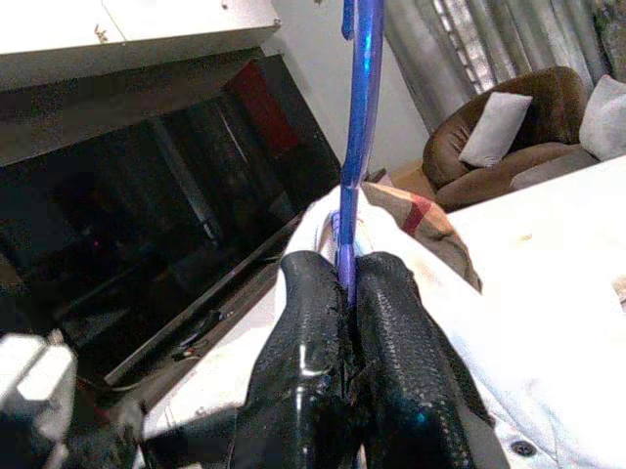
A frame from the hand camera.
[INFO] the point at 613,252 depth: 15.2 inches
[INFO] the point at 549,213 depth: 22.1 inches
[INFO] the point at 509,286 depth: 17.0 inches
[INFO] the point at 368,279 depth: 3.3 inches
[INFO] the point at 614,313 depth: 12.8 inches
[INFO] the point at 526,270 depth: 17.4 inches
